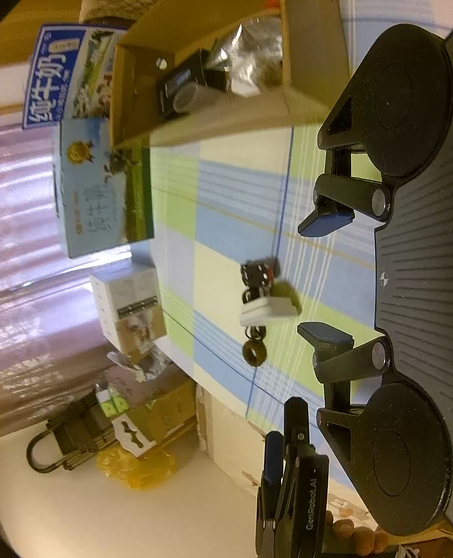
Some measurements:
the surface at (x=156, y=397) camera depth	1097 mm.
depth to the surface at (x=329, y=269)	304 mm.
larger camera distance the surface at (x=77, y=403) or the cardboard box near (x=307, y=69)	The surface at (x=77, y=403).
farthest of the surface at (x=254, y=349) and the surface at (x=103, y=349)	The surface at (x=103, y=349).
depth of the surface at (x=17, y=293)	1014 mm.
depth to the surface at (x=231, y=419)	1114 mm.
